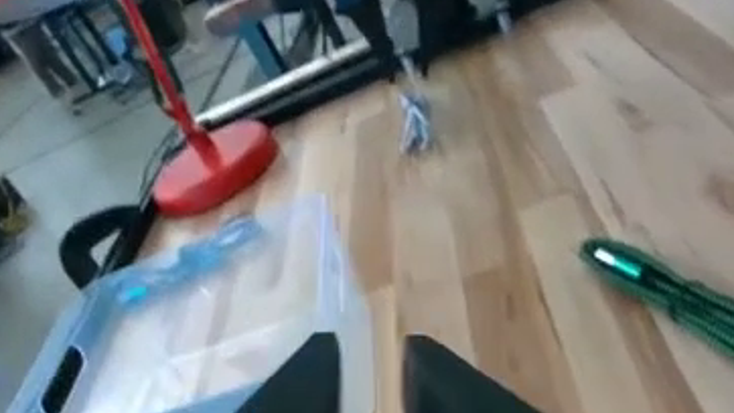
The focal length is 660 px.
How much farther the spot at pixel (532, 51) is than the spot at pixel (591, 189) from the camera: 0.221 m.
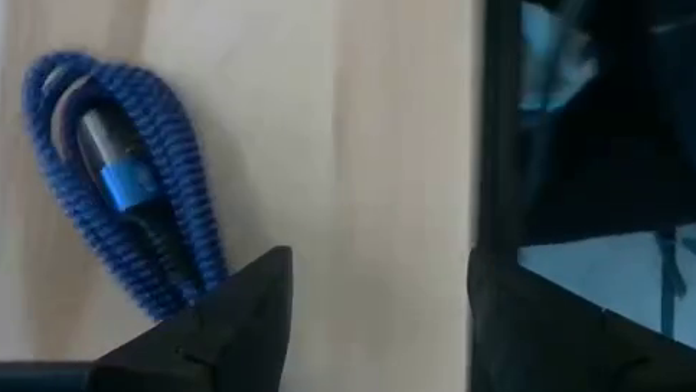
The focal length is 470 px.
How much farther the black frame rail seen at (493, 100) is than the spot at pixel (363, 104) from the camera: 0.021 m.
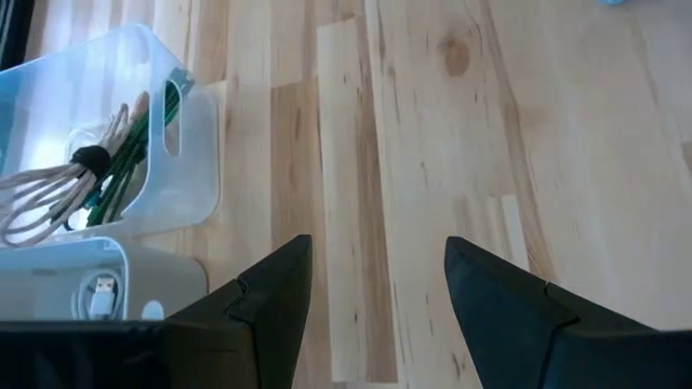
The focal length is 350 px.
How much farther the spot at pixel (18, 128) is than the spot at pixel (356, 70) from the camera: 0.080 m.
